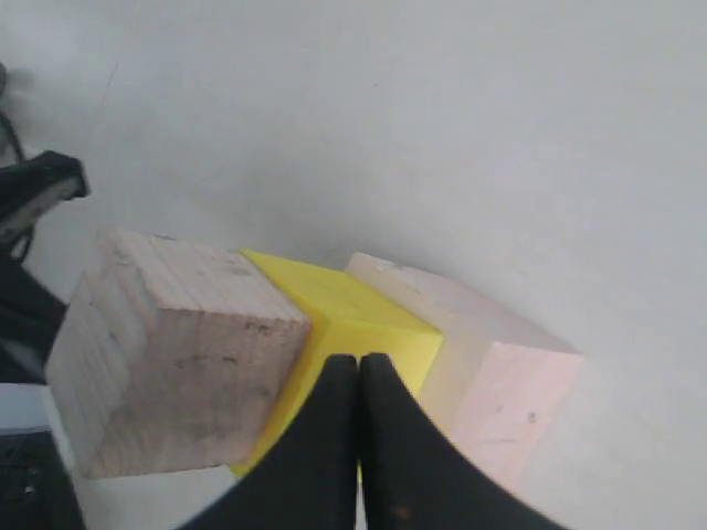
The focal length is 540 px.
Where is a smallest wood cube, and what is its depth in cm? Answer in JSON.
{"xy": [178, 347], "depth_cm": 13.4}
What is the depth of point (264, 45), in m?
0.492
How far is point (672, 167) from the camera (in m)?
0.235
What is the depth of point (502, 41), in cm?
31.1
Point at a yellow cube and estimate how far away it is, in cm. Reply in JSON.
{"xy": [357, 322], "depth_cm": 16.8}
